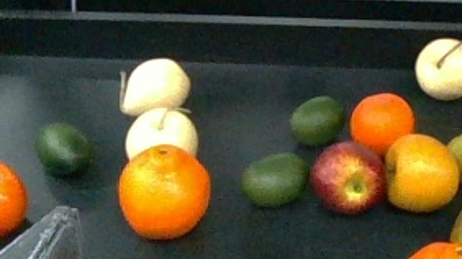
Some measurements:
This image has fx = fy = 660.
estimated width of the yellow fruit at (421, 164): 7.8 centimetres.
camera range to the yellow fruit at (421, 164): 72.2 centimetres.
